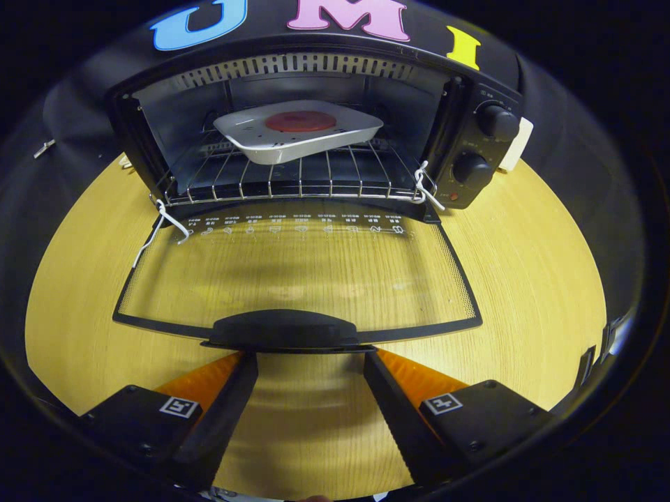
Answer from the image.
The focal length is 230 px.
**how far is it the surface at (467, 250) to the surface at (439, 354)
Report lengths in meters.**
0.131m

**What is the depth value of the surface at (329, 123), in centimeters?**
20.1cm

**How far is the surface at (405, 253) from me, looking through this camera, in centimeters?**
21.0cm

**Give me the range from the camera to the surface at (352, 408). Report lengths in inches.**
4.8in

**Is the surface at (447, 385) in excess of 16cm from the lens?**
no

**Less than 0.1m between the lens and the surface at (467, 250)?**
no

